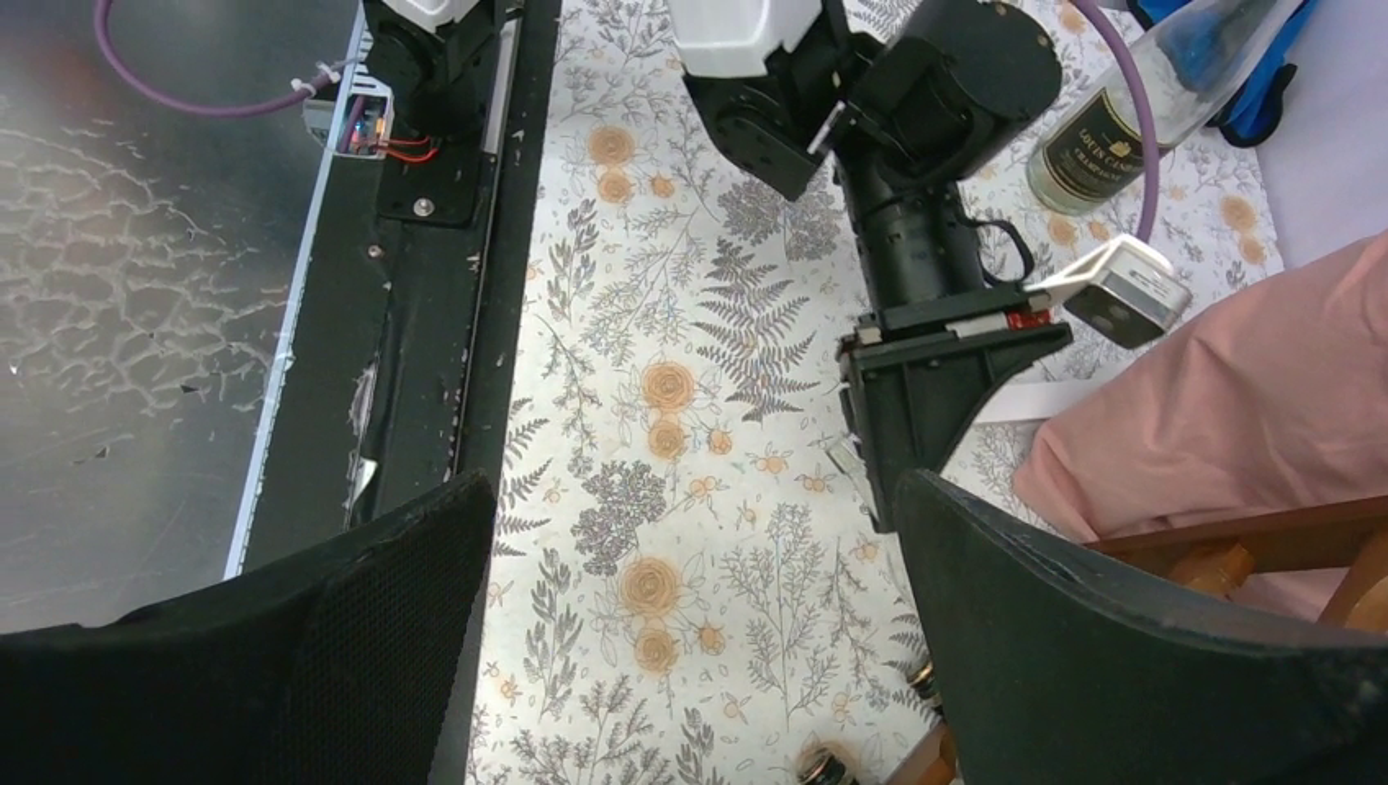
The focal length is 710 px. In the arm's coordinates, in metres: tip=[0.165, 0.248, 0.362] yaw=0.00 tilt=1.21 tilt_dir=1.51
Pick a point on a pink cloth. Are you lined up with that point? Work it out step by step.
Pink cloth: at (1236, 429)
Going straight down, the gripper lands at: (618, 596)
Gap right in the image: about 0.337 m
Gap up in the image: about 0.081 m
Image right, in the arm's axes = (cos(yaw), sin(yaw)) = (cos(0.00), sin(0.00)) = (1.000, 0.000)
Image up, in the arm's axes = (-sin(yaw), cos(yaw)) = (0.000, 1.000)
Move = gap right * image right + gap up * image up = 0.337 * (1.000, 0.000) + 0.081 * (0.000, 1.000) = (0.337, 0.081) m
Goal = tip + move = (0.165, 0.248) + (0.337, 0.081) = (0.502, 0.329) m
Length of the move = sqrt(0.337^2 + 0.081^2) = 0.347 m
Lined up (within 0.02 m)? 0.347 >= 0.02, so no
